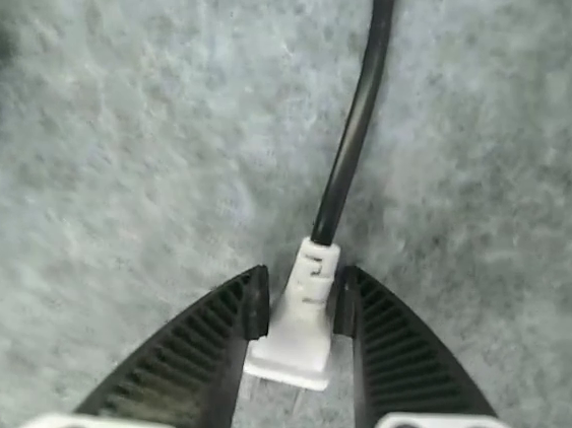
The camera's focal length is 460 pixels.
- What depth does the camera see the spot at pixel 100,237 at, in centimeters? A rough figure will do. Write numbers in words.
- Twelve centimetres.
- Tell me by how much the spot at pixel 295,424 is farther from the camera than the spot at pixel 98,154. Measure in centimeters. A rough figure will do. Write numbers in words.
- Two centimetres.
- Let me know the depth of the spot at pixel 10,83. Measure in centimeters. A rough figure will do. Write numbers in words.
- Eleven centimetres.
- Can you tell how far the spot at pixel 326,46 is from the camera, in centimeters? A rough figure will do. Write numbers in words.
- Eleven centimetres.
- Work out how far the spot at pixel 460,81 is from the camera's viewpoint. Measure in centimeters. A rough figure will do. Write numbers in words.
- Eleven centimetres.
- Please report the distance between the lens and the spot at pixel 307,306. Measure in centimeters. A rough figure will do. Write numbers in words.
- Twelve centimetres.
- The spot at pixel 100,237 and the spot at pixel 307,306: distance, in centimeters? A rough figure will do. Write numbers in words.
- Six centimetres.
